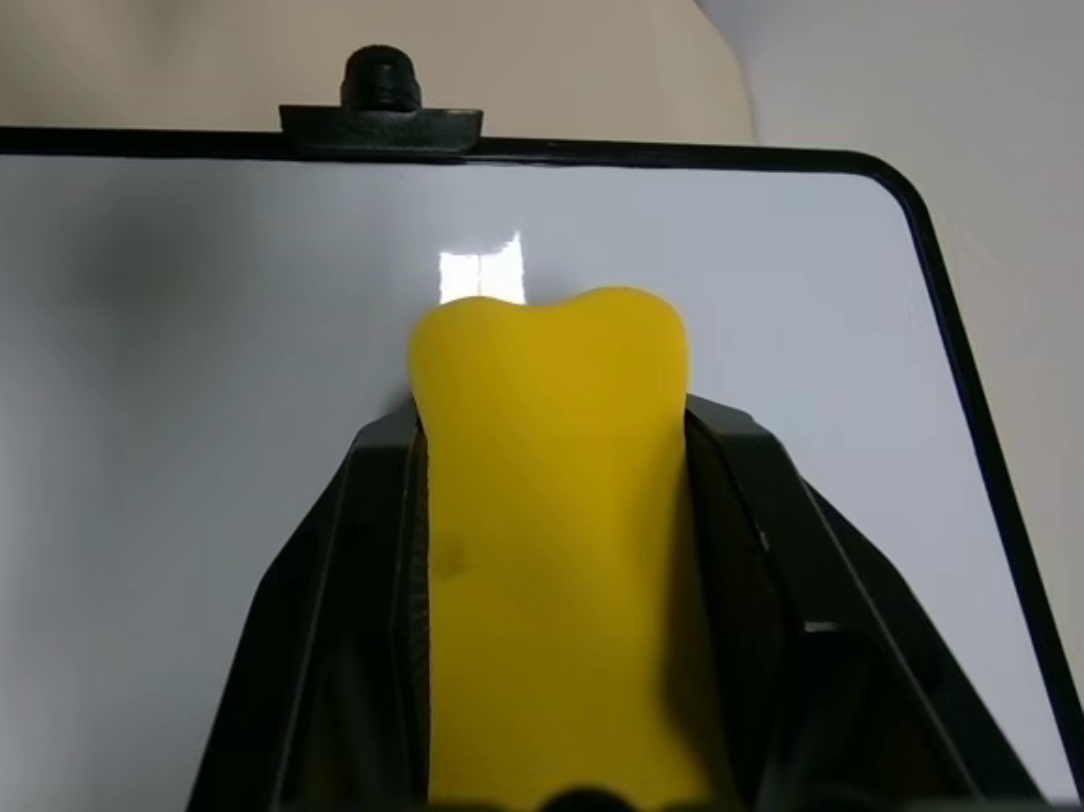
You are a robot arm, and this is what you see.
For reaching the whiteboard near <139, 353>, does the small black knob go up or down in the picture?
Down
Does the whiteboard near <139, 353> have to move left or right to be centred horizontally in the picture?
Right
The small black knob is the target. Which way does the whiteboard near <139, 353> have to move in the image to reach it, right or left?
Right
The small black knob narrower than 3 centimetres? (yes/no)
Yes
